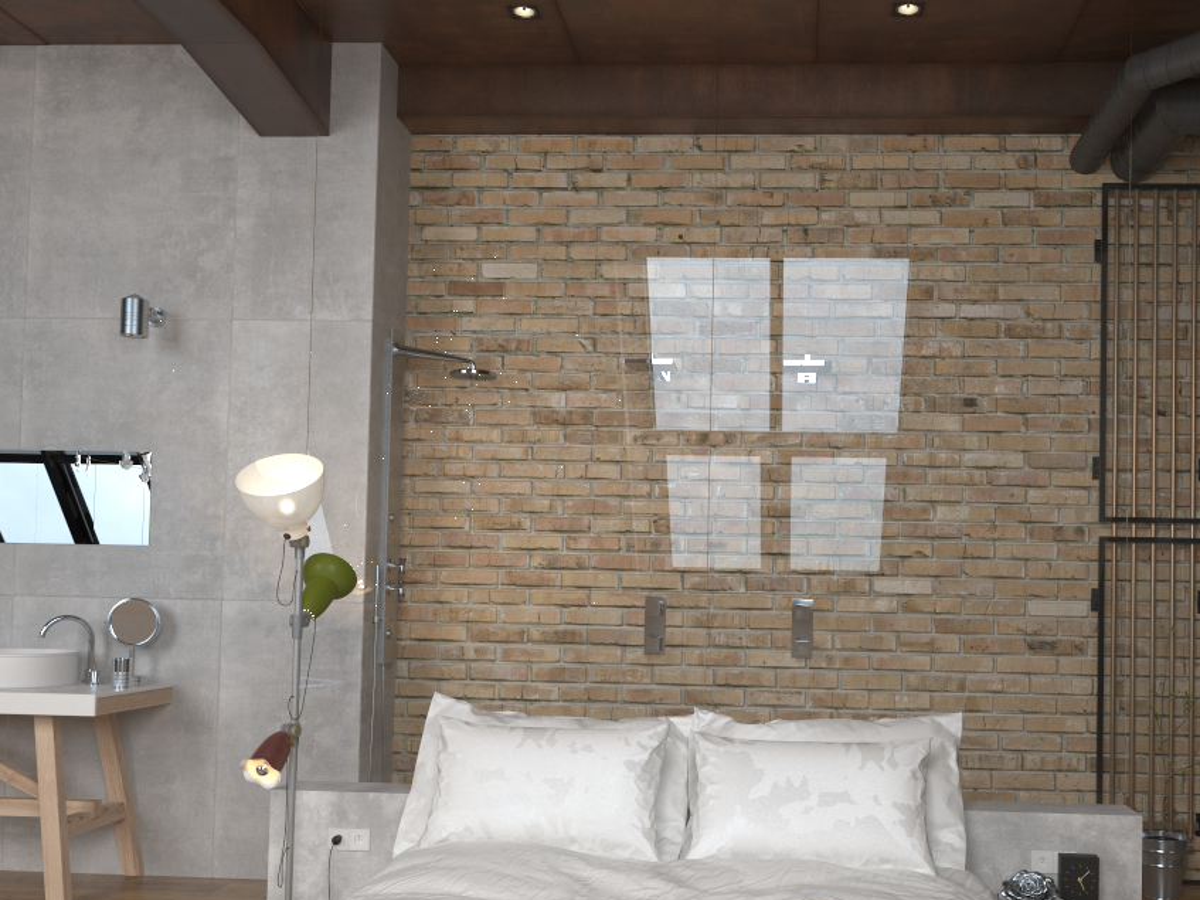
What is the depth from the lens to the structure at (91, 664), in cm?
492.7
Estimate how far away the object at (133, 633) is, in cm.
493.3
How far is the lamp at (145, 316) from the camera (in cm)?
498.3
